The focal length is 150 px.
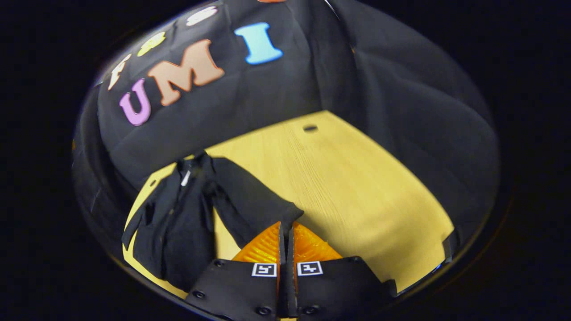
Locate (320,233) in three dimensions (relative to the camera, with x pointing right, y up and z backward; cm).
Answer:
(6.1, -10.7, -21.3)

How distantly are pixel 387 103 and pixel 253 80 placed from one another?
26.13 inches

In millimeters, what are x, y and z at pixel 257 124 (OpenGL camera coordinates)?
(-124, 289, -696)

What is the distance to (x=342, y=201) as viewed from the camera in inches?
9.87

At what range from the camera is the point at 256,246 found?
9.6 cm

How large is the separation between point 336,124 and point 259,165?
351 millimetres

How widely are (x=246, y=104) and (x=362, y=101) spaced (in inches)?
25.88

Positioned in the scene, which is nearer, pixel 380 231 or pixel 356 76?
pixel 380 231

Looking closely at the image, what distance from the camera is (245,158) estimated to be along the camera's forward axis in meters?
0.474

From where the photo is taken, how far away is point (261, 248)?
0.309 ft

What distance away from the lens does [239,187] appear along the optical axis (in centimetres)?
34.0

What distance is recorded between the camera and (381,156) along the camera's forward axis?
1.027 ft

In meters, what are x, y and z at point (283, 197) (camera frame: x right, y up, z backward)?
(0.003, -0.053, -0.295)

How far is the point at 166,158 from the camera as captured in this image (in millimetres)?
698

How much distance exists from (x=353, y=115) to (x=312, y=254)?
896mm

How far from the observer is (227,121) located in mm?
654

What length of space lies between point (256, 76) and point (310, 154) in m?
0.496

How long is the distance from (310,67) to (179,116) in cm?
70.4

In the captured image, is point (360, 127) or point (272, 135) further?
point (360, 127)

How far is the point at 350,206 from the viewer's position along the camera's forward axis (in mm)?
237

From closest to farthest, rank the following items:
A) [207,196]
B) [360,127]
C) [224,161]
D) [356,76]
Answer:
[207,196] < [224,161] < [356,76] < [360,127]

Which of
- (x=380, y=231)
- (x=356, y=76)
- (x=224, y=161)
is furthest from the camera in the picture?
(x=356, y=76)

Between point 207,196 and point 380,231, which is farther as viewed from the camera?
point 207,196
